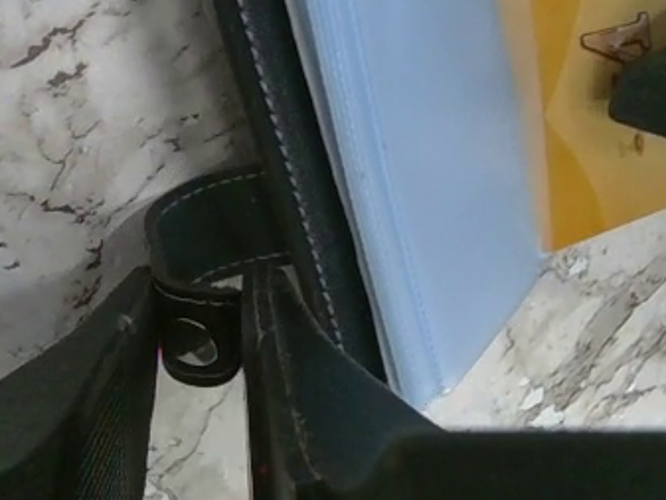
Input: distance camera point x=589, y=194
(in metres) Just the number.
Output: 0.204
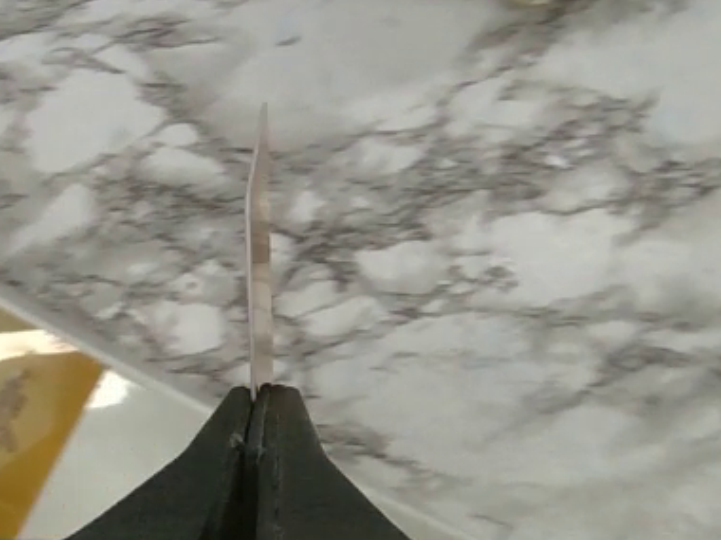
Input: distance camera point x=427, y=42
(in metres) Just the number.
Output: 0.365
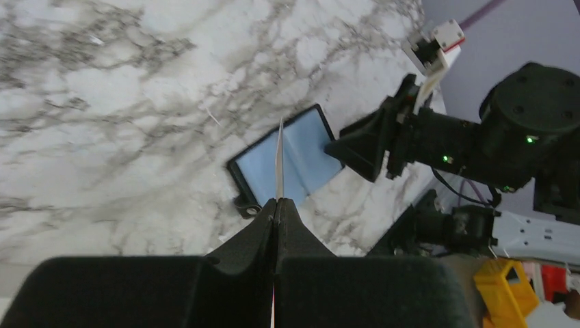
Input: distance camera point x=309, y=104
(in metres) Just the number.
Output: 0.418
